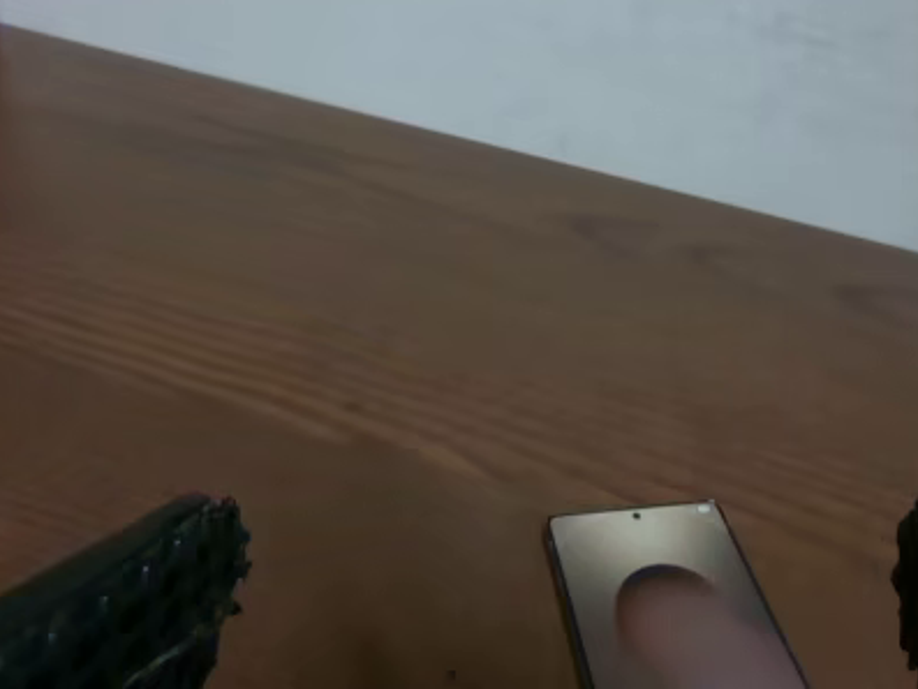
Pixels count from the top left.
### How far should the fingers shift up or down, in the wrist frame, to be in line with the phone at (671, 627)?
158mm down

### Would lining up on the phone at (671, 627) mean heading right?
yes

### What is the distance between the camera and the phone at (671, 627)?
266mm

